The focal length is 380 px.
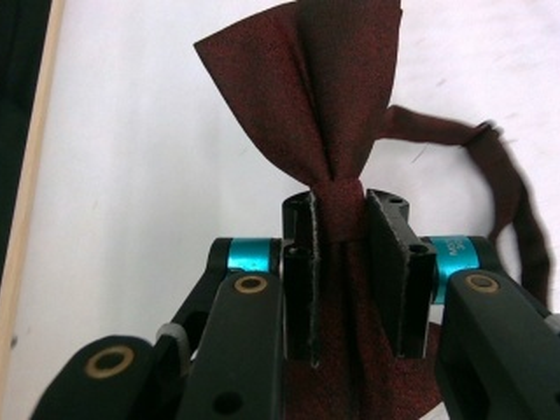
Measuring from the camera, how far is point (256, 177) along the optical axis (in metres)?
0.18

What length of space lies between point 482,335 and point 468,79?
0.17 m

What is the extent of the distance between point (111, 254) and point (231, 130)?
7.9cm

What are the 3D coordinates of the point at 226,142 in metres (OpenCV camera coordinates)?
(-0.025, -0.033, 0.186)

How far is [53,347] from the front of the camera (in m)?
0.16

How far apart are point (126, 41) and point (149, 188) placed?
8.8 centimetres

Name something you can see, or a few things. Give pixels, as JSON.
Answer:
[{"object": "dark red bow tie", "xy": [317, 97]}]

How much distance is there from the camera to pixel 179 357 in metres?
0.07

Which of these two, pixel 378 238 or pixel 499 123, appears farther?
pixel 499 123

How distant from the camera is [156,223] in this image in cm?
17.4

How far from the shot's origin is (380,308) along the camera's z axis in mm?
91

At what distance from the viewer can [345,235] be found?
0.10 meters

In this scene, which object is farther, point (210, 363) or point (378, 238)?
point (378, 238)

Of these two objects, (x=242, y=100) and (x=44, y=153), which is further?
(x=44, y=153)

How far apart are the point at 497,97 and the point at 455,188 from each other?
0.06m

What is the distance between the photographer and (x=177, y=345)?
0.07 metres

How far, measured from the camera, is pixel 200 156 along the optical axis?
184mm

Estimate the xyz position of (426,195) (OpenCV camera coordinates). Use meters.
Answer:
(0.068, -0.007, 0.172)
